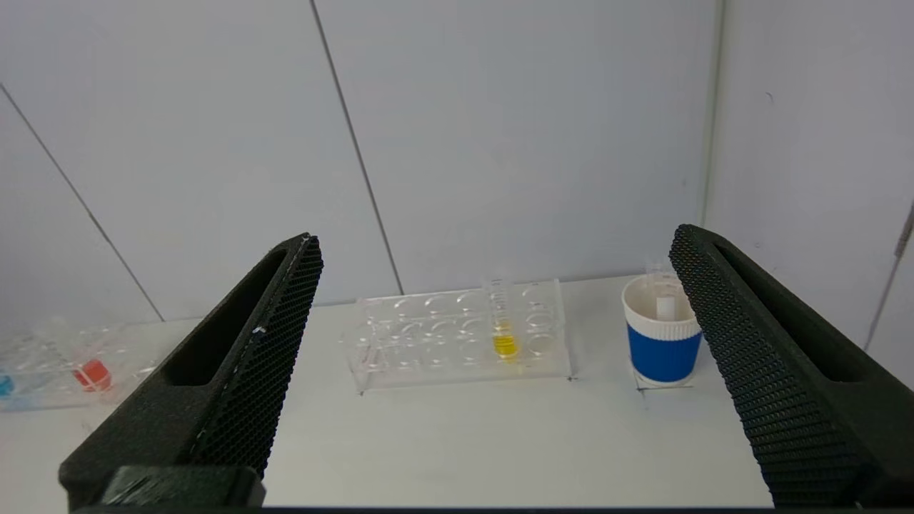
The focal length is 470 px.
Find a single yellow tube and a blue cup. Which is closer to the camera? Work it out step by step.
Single yellow tube: at (505, 321), depth ~ 49.3 cm
Blue cup: at (663, 335), depth ~ 40.9 cm
Compare the depths: 40.9 < 49.3
Answer: blue cup
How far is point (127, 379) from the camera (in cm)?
60.1
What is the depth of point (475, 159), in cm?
55.1
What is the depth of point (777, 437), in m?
0.082
